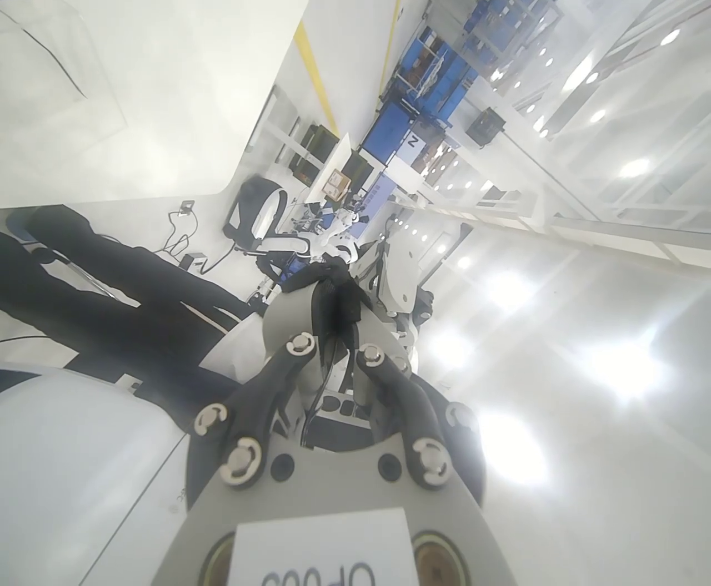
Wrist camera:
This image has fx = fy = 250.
Query: What depth would a depth sensor at the camera report for the point at (66, 270) in m? No need to be exact. Leave out the unit.
Result: 1.1
Query: If I'm looking through this camera, how far away is the point at (417, 33) in m? No need to be exact. Leave out the unit.
Result: 4.1
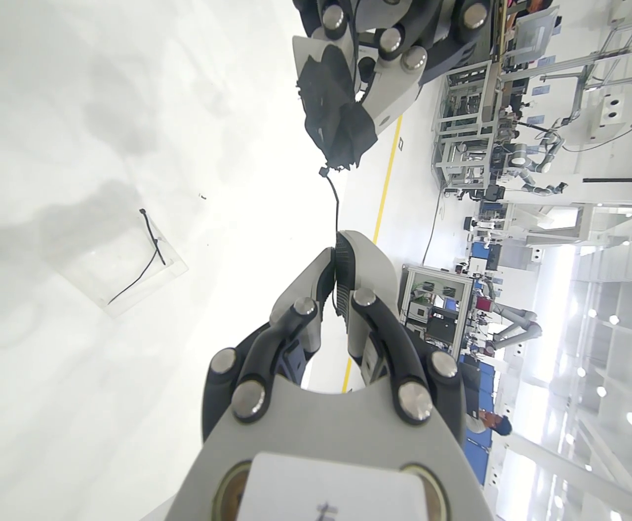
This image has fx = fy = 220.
Query: What depth would a depth sensor at the camera report for the point at (455, 205) in m? No need to be exact. Leave out the unit.
Result: 5.1
Query: If I'm looking through this camera, how far away is the point at (576, 84) in m? No need to be exact. Leave out the unit.
Result: 3.5
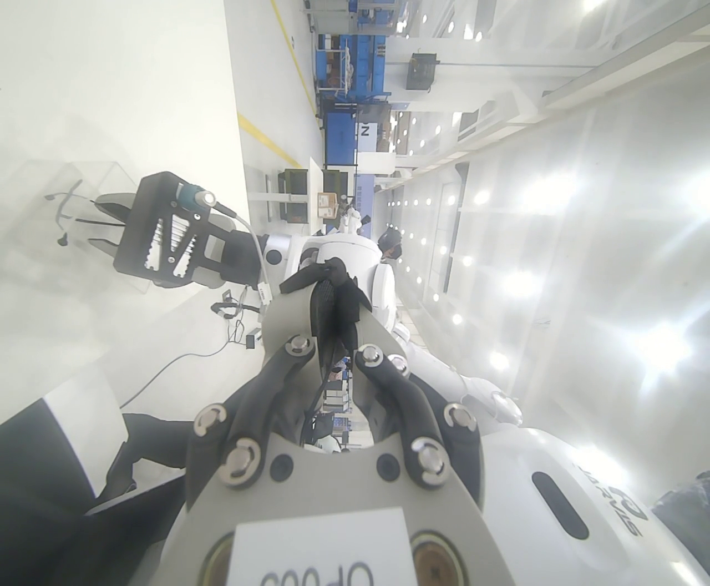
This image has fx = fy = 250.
Query: What depth would a depth sensor at the camera report for the point at (325, 207) in m? No need to be exact. Leave out the unit.
Result: 2.3
Query: If I'm looking through this camera, how far away is the point at (126, 150) in m? No need to be exact. Leave out the unit.
Result: 0.3
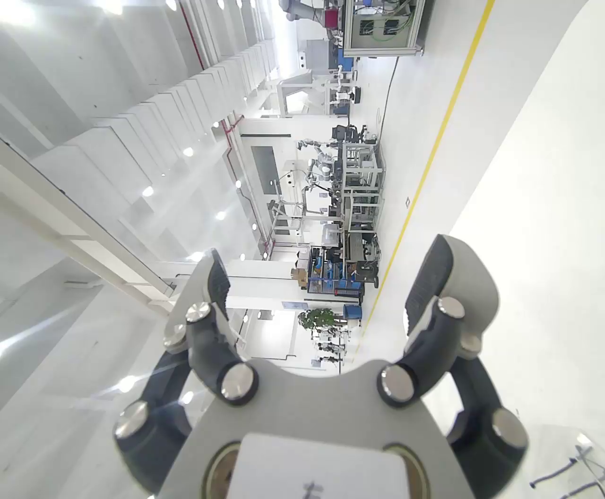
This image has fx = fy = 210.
Query: What depth would a depth sensor at the camera report for the point at (100, 337) in m? No need to be exact. Leave out the unit.
Result: 3.7
Query: If I'm looking through this camera, how far away is the point at (150, 92) in m? No need to be exact. Leave out the unit.
Result: 3.8
